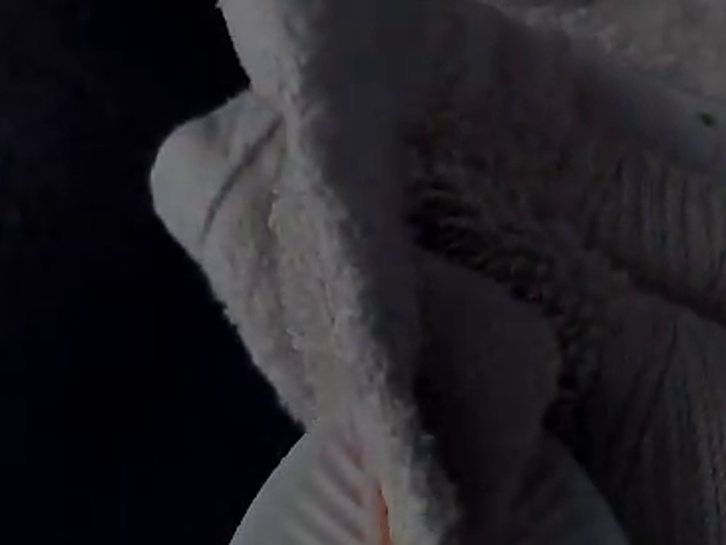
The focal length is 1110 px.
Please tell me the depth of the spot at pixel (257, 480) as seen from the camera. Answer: About 23.2 cm
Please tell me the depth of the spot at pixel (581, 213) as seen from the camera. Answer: About 17.1 cm
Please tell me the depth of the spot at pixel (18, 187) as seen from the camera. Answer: About 29.6 cm
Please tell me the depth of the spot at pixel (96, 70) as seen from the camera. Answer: About 28.9 cm
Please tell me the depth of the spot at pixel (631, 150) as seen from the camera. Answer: About 17.2 cm
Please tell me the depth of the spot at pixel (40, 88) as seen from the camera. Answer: About 30.1 cm
